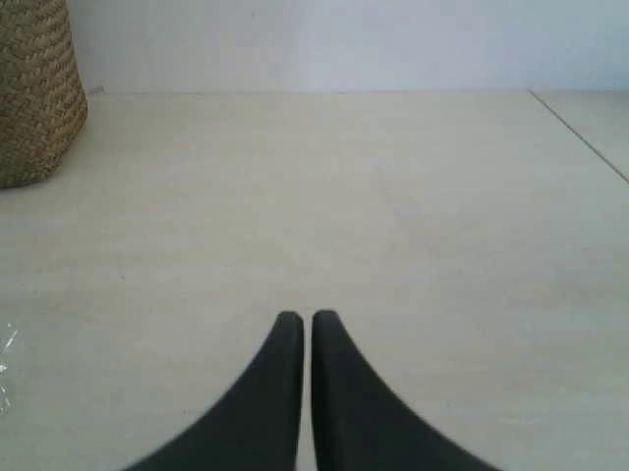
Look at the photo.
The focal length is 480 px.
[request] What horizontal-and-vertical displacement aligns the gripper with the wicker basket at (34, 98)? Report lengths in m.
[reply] left by 0.244 m, then up by 0.018 m
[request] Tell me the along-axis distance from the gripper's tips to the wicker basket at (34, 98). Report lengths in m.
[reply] 0.348 m
